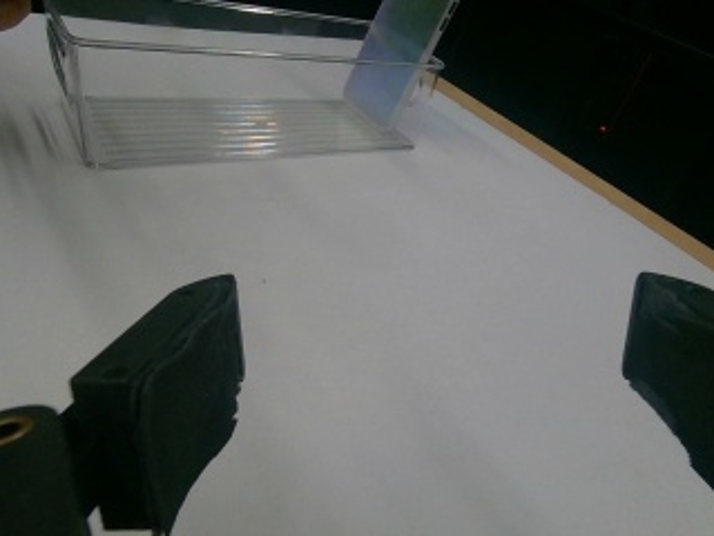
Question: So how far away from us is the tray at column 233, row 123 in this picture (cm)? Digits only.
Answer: 37.0

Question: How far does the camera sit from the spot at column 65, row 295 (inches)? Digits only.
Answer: 8.5

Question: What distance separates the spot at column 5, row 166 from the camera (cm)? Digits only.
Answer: 27.5

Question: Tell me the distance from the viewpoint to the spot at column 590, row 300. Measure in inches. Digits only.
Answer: 11.9

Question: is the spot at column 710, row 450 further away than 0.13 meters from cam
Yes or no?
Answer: no

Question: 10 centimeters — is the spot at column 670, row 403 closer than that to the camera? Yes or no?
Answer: yes

